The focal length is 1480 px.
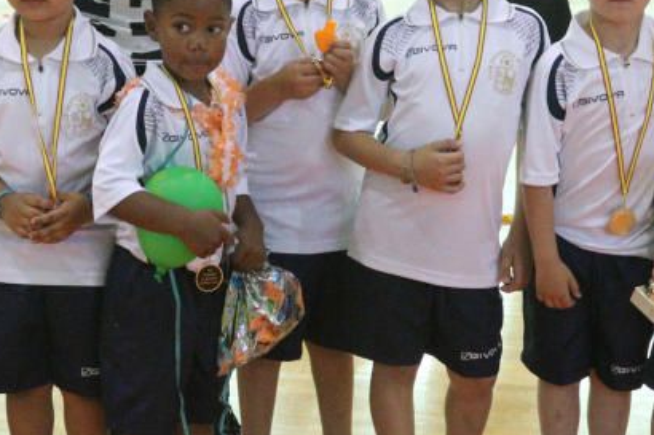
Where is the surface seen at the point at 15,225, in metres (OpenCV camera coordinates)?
(-0.63, 0.02, 2.97)

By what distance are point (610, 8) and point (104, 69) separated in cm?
108

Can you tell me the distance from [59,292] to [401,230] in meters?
0.74

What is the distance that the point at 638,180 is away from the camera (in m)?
3.24

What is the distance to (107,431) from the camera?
10.9ft

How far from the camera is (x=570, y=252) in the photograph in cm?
328

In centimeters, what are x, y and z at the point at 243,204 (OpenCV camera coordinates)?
(-18, -3, 318)

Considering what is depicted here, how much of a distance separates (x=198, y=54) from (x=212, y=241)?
390 millimetres

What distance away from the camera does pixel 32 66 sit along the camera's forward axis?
3.07m

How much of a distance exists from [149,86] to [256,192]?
1.32 ft

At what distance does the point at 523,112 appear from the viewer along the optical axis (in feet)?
10.7

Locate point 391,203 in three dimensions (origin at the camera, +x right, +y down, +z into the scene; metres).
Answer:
(0.14, -0.03, 3.23)

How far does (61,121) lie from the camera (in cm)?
306

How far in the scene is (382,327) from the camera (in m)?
3.26

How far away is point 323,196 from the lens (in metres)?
3.32

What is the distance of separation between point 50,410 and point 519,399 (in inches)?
59.5

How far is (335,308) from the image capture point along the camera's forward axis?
133 inches

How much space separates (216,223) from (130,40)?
55 centimetres
